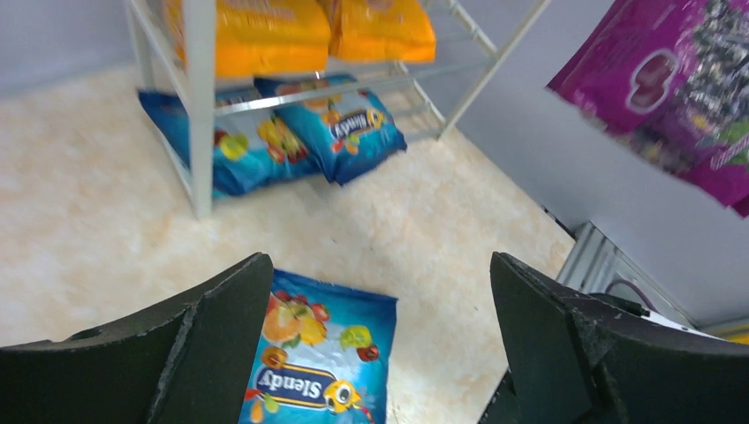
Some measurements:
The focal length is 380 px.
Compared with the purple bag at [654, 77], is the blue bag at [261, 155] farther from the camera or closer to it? farther
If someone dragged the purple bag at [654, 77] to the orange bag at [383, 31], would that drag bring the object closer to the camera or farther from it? farther
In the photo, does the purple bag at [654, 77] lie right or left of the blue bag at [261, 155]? right
